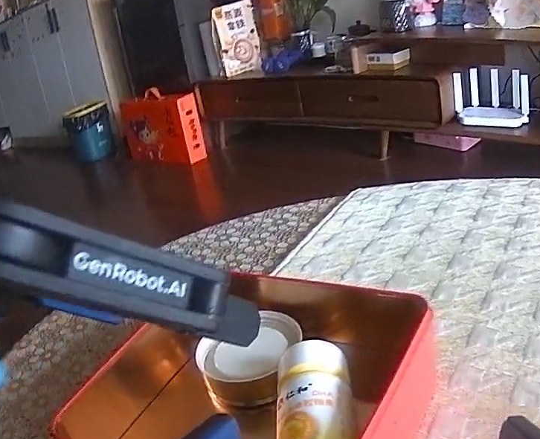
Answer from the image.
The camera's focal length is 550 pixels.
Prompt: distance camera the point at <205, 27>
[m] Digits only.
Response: 2.37

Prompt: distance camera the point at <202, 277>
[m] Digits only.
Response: 0.16

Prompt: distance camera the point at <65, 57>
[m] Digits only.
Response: 3.05

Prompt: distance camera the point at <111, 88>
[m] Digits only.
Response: 2.90

